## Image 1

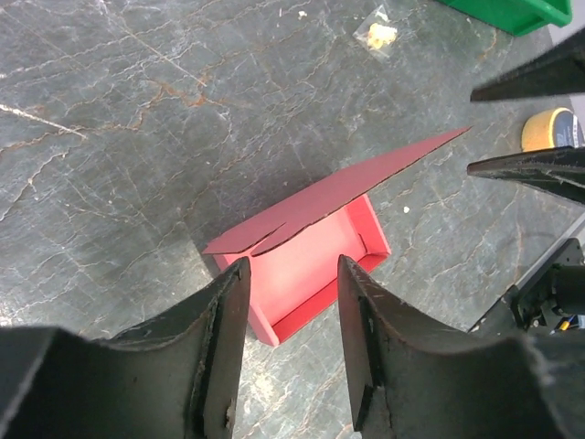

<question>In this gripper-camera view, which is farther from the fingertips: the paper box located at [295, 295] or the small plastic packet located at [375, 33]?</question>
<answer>The small plastic packet</answer>
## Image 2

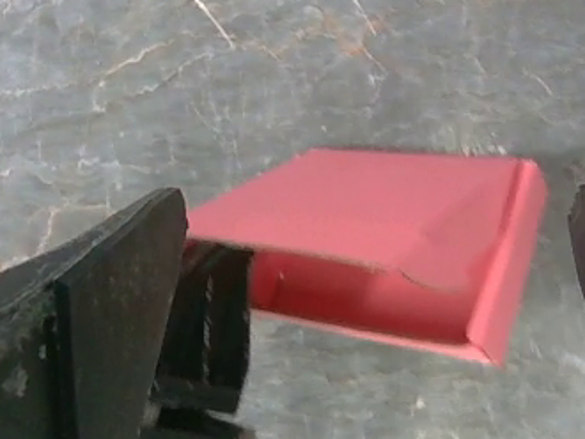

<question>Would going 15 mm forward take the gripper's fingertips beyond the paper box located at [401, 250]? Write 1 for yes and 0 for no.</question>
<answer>0</answer>
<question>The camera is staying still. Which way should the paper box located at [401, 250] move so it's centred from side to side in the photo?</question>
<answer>Left</answer>
